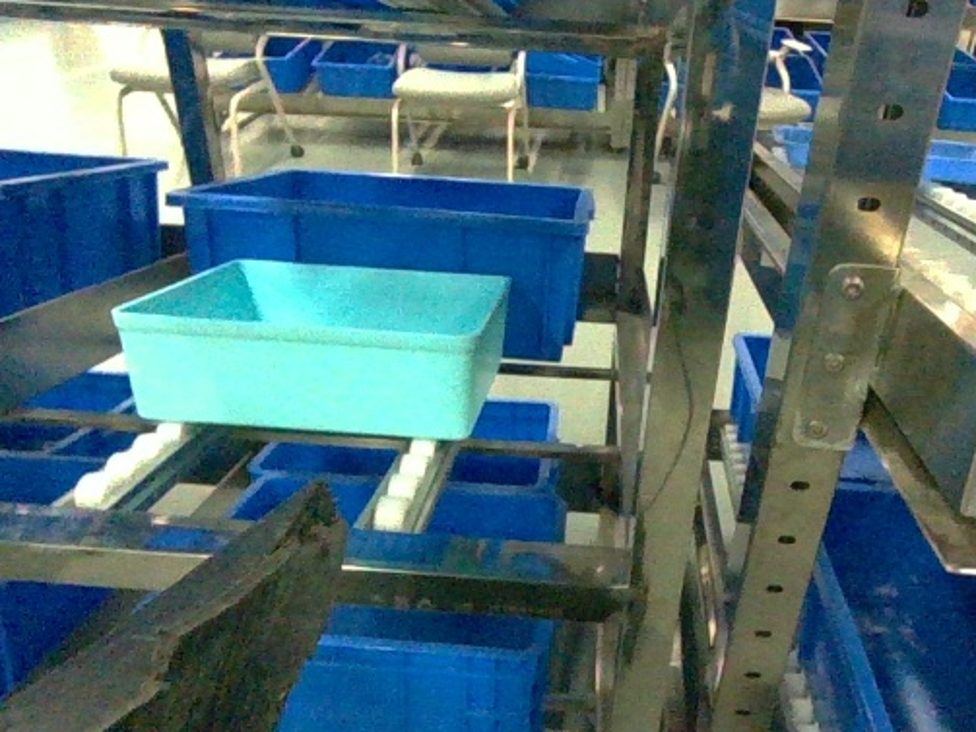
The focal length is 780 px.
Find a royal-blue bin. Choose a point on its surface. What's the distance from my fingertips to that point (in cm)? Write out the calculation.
Where the fingertips would meet: pixel (666, 507), depth: about 10.1 cm
Royal-blue bin: pixel (445, 237), depth: about 88.2 cm
Forward = object depth - fingertip depth = 88.2 - 10.1 = 78.1 cm
Right of the fingertips: about -18.1 cm
Down from the fingertips: about -12.9 cm
Distance = sqrt(forward^2 + right^2 + down^2) = sqrt(78.1^2 + (-18.1)^2 + (-12.9)^2) = 81.2 cm
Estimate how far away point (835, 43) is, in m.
0.393
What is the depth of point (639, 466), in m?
0.487
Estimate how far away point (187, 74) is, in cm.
108.7
